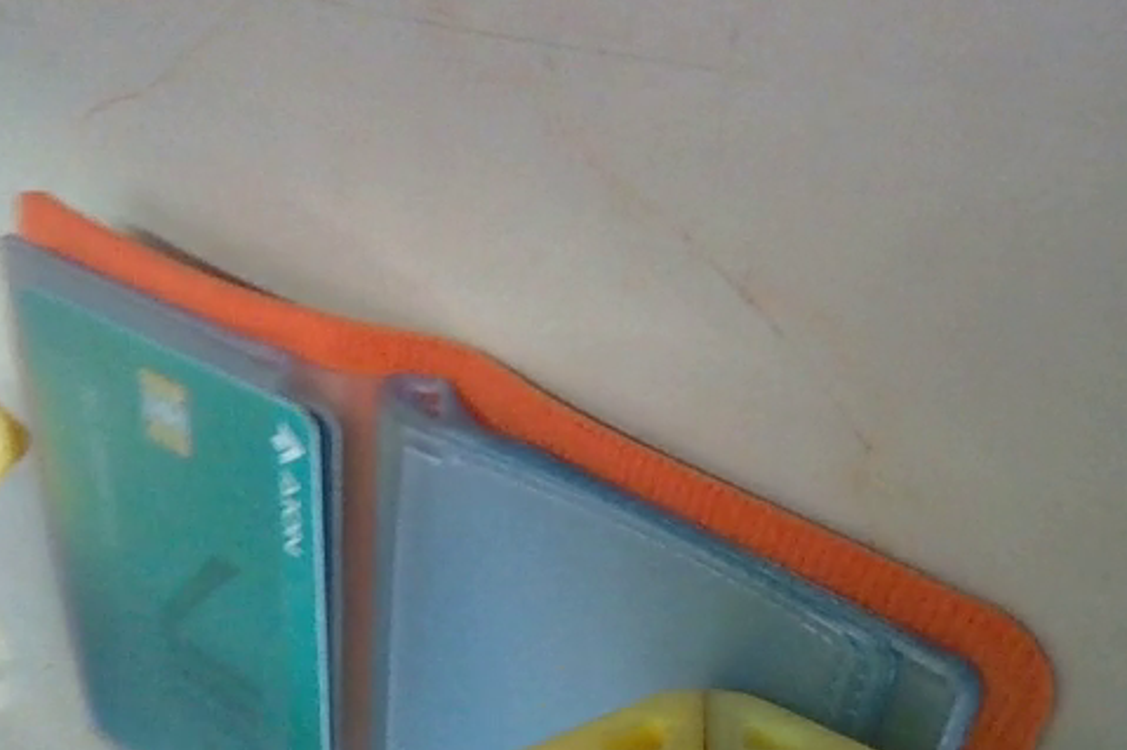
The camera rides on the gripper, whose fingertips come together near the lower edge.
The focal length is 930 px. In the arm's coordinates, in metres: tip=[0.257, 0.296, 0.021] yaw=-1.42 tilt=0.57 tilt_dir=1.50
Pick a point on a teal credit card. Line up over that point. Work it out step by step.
Teal credit card: pixel (182, 466)
Going straight down, the gripper lands at: (746, 693)
Offset right in the picture: about -0.079 m
Offset up in the picture: about 0.014 m
Picture right, in the arm's axes = (cos(yaw), sin(yaw)) = (cos(-1.42), sin(-1.42)) = (0.150, -0.989)
Picture up, in the arm's axes = (-sin(yaw), cos(yaw)) = (0.989, 0.150)
Move = offset right * picture right + offset up * picture up = -0.079 * (0.150, -0.989) + 0.014 * (0.989, 0.150) = (0.002, 0.080) m
Target = tip + move = (0.257, 0.296) + (0.002, 0.080) = (0.259, 0.376) m
Length of the move = sqrt(0.002^2 + 0.080^2) = 0.080 m
Lined up before the move (within 0.02 m)? 0.080 >= 0.02, so no
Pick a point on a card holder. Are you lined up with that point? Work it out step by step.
Card holder: pixel (542, 593)
Going straight down, the gripper lands at: (746, 693)
Offset right in the picture: about -0.022 m
Offset up in the picture: about 0.009 m
Picture right, in the arm's axes = (cos(yaw), sin(yaw)) = (cos(-1.42), sin(-1.42)) = (0.150, -0.989)
Picture up, in the arm's axes = (-sin(yaw), cos(yaw)) = (0.989, 0.150)
Move = offset right * picture right + offset up * picture up = -0.022 * (0.150, -0.989) + 0.009 * (0.989, 0.150) = (0.006, 0.023) m
Target = tip + move = (0.257, 0.296) + (0.006, 0.023) = (0.263, 0.319) m
Length of the move = sqrt(0.006^2 + 0.023^2) = 0.024 m
Lined up (within 0.02 m)? 0.024 >= 0.02, so no
